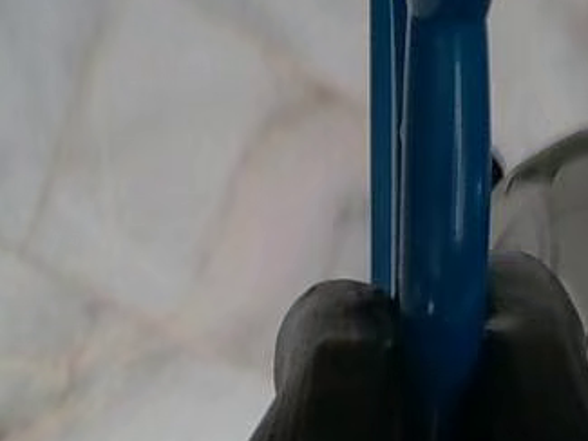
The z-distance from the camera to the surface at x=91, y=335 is 70 centimetres.
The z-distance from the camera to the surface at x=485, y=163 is 7 centimetres.
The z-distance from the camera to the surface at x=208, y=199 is 66 centimetres.
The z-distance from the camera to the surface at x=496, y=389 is 7 centimetres.
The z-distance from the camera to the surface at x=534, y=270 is 8 centimetres.
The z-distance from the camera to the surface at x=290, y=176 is 65 centimetres.
